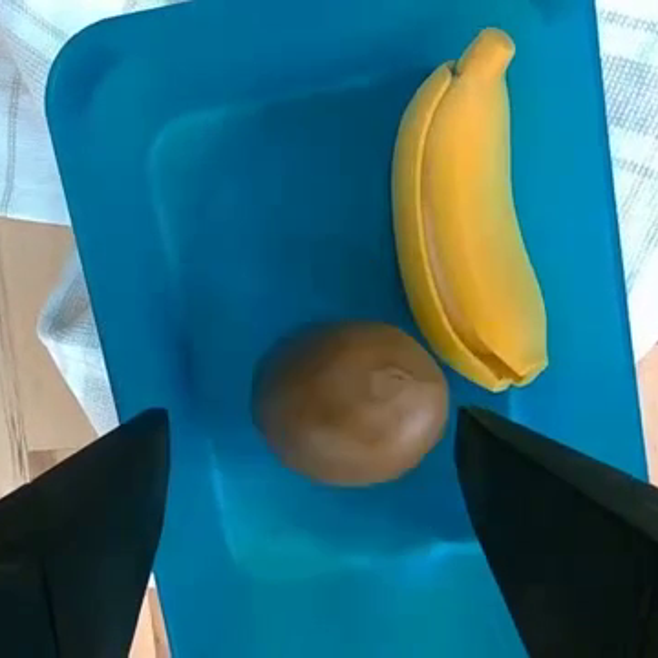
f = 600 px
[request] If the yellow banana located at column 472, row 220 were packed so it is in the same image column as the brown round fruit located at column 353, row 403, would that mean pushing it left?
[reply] yes
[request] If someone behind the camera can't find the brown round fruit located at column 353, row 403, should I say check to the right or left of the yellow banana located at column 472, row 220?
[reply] left
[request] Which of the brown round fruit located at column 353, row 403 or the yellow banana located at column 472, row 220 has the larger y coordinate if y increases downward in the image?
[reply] the brown round fruit
